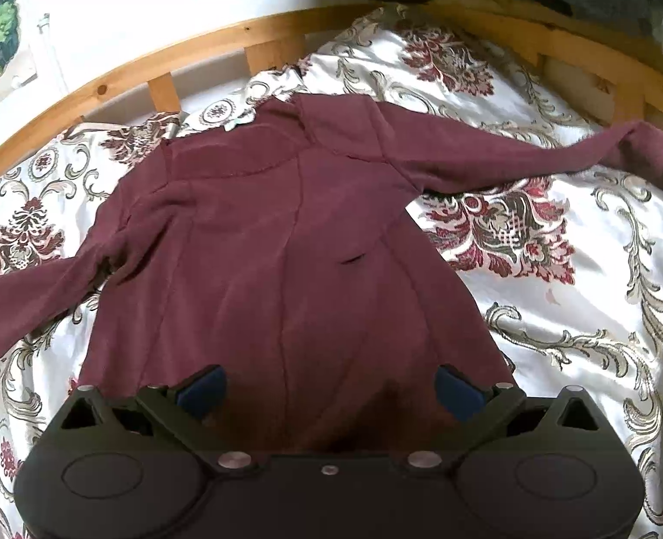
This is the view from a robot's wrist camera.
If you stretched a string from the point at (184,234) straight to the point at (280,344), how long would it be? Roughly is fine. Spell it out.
nineteen centimetres
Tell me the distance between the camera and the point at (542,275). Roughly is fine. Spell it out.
twenty-four centimetres
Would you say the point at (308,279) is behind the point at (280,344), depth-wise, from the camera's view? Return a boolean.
true
